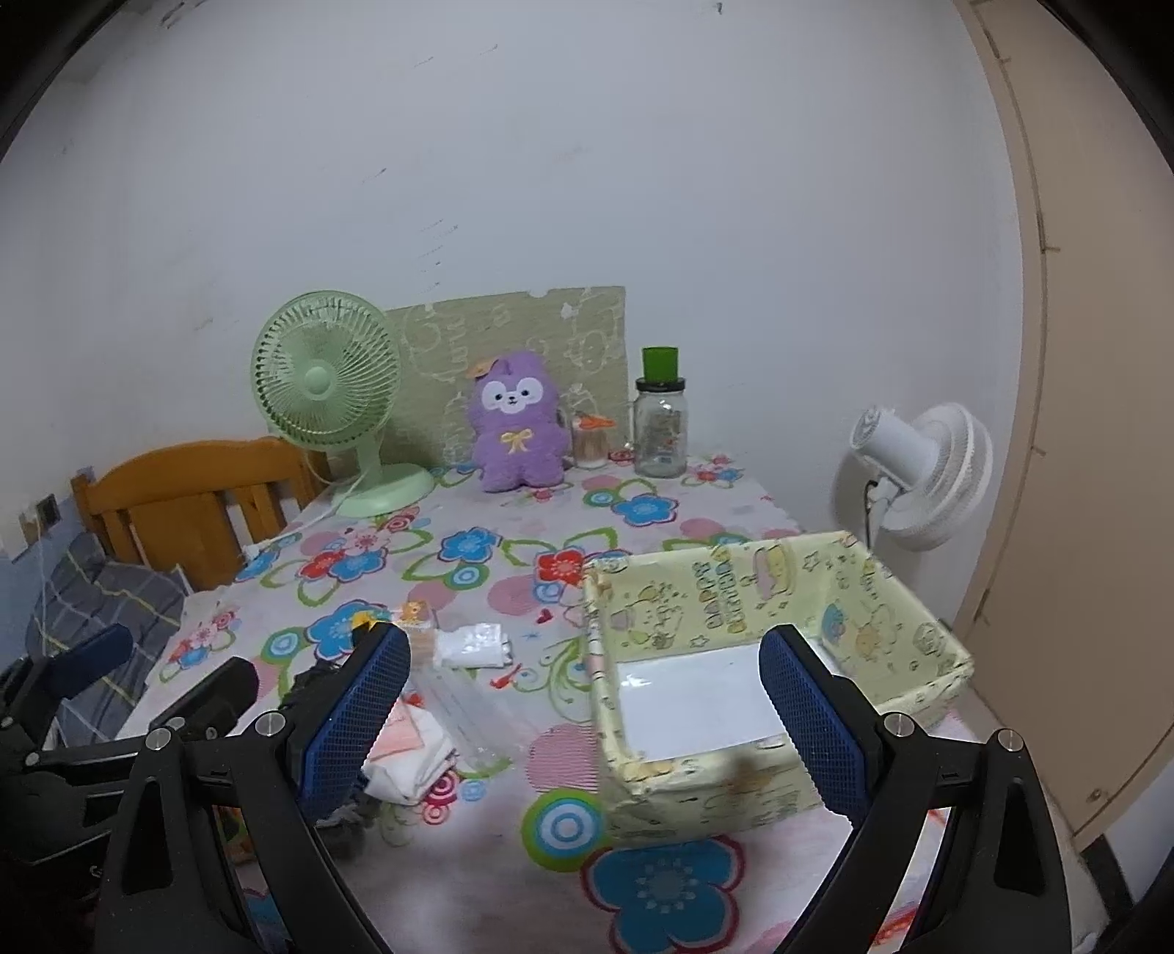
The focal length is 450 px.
[request] Suppose the purple plush is dragged straight away from the green fan. Which way does it move in the camera's view, right or left?
[reply] right
[request] Does nudging the purple plush on its left side, as the camera sees it, move it farther or closer, relative to the green fan?
[reply] farther
